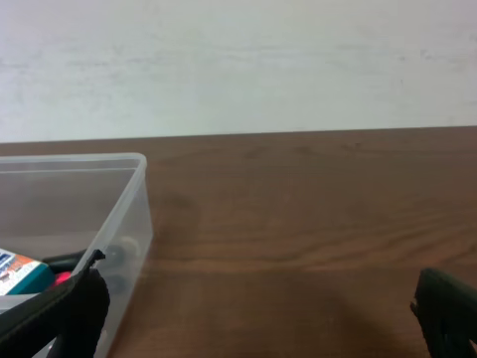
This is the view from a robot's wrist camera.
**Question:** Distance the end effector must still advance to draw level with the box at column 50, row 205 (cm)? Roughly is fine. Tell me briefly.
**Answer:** About 24 cm, forward only.

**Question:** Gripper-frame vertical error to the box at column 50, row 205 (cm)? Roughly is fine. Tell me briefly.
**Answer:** It's 11 cm down in the gripper's frame.

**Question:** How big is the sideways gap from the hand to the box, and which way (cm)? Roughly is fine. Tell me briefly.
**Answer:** Best guess: 23 cm to the left.

